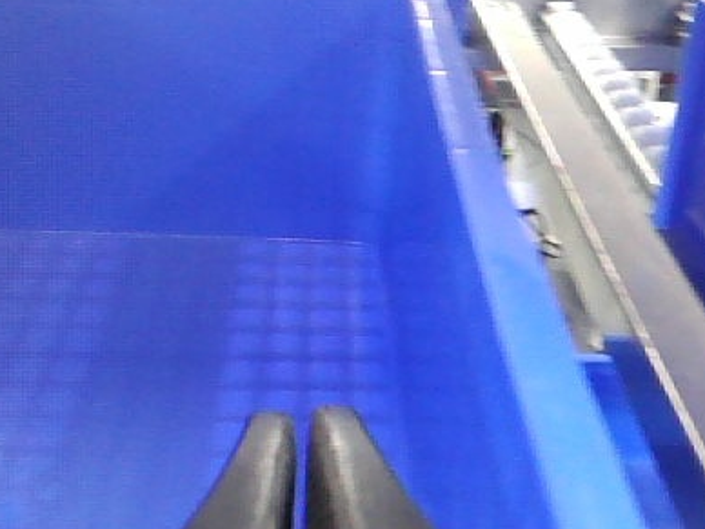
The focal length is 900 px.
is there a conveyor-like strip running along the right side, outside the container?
yes, there is
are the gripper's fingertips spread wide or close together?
close together, nearly shut
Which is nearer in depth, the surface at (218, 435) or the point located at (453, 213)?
The point located at (453, 213)
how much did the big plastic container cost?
can't tell what it cost from a photo.
